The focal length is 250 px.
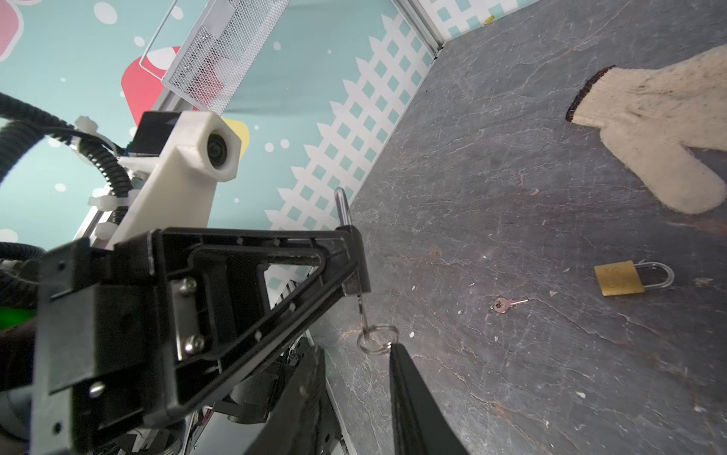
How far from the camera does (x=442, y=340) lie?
0.991 ft

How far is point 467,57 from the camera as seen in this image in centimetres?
53.6

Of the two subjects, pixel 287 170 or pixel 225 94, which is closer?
pixel 225 94

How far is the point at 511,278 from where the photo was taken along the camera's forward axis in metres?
0.275

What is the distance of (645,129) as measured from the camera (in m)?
0.238

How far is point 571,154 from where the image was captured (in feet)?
0.932

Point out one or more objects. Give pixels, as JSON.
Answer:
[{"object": "key ring", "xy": [377, 338]}]

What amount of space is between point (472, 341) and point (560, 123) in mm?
266

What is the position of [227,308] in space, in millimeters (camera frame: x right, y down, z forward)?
(-55, 36, 109)

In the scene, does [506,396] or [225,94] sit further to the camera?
[225,94]

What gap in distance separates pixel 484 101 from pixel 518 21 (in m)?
0.168

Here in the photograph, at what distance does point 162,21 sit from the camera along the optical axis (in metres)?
0.470

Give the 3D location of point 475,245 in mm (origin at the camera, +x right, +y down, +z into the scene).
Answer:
(151, 32, 325)

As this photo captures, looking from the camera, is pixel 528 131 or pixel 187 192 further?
pixel 528 131

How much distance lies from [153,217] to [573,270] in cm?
32.6

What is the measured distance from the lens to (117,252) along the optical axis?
0.101 metres

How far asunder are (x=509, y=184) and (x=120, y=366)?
0.376 m

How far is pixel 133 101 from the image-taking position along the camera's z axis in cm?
48.1
